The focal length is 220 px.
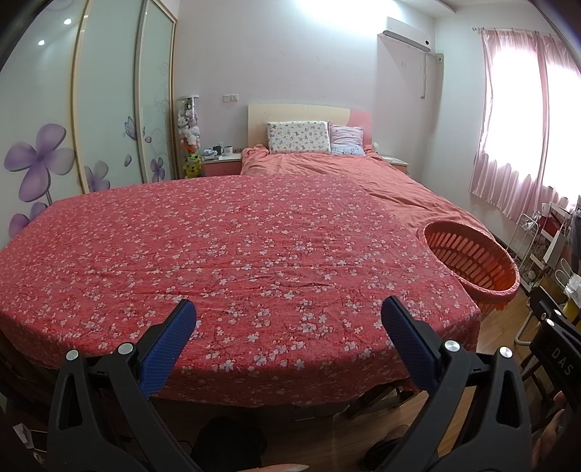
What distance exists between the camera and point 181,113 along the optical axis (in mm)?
1912

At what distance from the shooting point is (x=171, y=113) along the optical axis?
1.948 metres

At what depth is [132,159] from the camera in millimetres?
1354

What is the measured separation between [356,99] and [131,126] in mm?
2419

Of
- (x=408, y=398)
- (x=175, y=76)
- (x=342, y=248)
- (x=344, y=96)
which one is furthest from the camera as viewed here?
(x=344, y=96)

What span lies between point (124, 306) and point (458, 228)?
0.687 meters

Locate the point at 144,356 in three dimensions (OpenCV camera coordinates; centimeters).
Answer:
(-5.2, 4.3, 5.9)

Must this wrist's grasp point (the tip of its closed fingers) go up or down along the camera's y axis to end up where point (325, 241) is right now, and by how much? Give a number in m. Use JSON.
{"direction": "up", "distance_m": 0.027}

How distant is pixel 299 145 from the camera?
86.45 inches

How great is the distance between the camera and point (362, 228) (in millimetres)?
392

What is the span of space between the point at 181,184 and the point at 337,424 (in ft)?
3.263

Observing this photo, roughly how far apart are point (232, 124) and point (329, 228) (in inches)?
92.85

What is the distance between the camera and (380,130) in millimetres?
2522

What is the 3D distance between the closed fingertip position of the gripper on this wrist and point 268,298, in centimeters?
11.8

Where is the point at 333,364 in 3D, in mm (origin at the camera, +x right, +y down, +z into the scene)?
(39, 116, 177)

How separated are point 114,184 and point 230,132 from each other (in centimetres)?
151.2

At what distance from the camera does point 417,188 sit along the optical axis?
151.6 centimetres

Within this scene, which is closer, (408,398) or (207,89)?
(408,398)

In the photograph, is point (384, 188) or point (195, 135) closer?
point (384, 188)

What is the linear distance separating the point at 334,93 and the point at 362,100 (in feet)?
1.271

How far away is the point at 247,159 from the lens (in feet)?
6.572

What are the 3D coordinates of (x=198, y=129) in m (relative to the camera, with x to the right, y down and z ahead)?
(-0.995, -1.173, 2.094)

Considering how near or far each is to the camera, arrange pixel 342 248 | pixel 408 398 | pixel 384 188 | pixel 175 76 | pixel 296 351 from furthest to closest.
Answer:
pixel 175 76 → pixel 384 188 → pixel 408 398 → pixel 342 248 → pixel 296 351

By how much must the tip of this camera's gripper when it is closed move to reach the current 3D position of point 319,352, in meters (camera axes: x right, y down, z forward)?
(0.027, 0.071, 0.054)

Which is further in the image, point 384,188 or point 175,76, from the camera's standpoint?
point 175,76

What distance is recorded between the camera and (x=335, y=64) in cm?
202.2

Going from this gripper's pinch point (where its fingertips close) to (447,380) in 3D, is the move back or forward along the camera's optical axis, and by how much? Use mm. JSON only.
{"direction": "back", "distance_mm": 85}
